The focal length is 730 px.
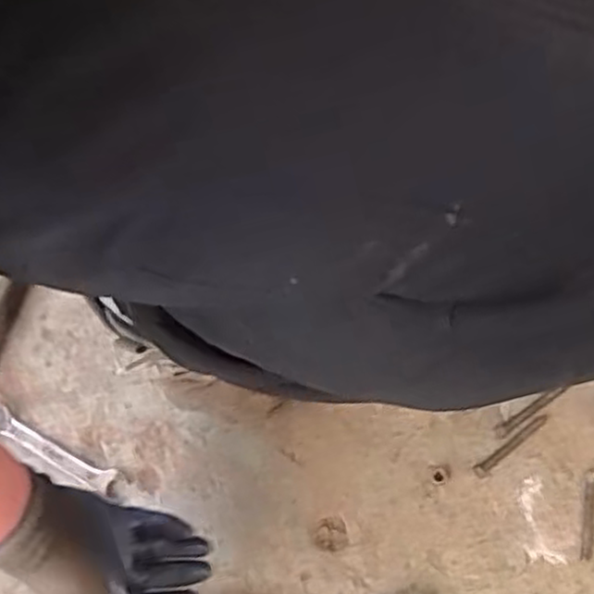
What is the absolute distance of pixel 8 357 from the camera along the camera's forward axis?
2.538 feet

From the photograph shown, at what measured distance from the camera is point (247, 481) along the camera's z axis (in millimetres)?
695

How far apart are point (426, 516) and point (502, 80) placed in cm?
47.8

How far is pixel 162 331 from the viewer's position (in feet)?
1.630

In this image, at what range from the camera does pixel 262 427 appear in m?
0.707

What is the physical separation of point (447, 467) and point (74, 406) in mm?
369

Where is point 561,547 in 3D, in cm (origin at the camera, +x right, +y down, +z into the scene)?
(24.6, 23.2, 62.2)

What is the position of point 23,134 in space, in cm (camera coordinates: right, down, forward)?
(-11.1, -6.2, 35.0)

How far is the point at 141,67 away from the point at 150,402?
45.3cm

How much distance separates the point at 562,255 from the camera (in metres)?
0.268

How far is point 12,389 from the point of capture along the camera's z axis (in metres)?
0.762

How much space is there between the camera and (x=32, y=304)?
79.3 cm

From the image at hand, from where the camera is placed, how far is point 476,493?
0.655 metres

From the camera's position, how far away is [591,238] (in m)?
0.263

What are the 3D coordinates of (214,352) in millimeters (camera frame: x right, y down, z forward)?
(-52, 40, 495)
